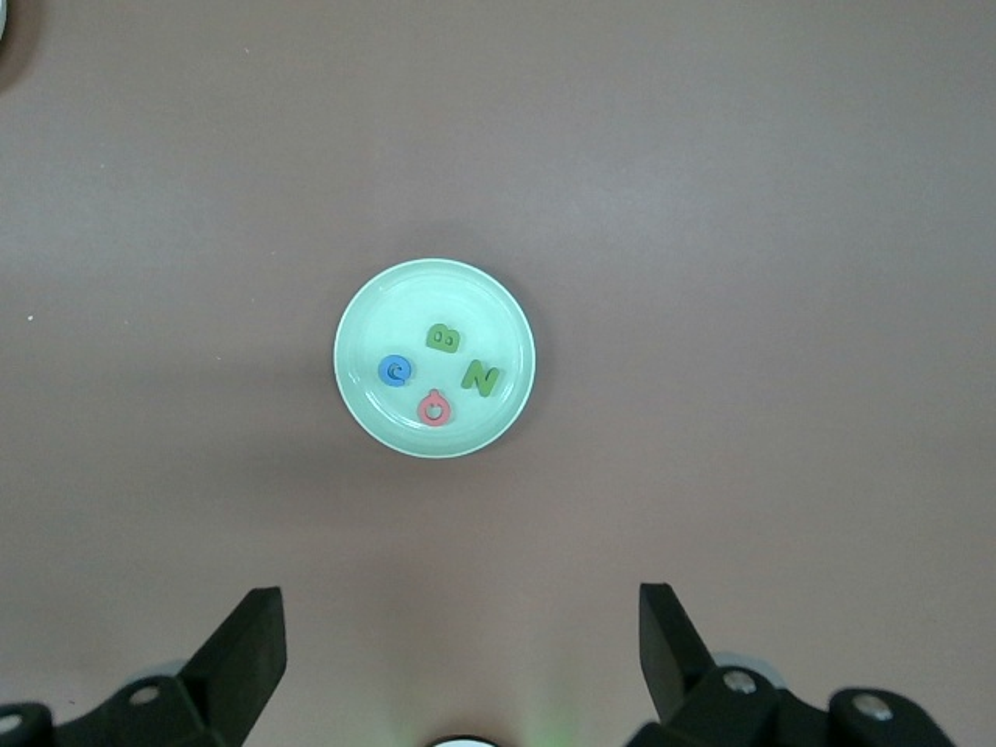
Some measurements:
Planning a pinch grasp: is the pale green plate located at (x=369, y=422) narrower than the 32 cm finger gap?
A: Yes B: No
A: Yes
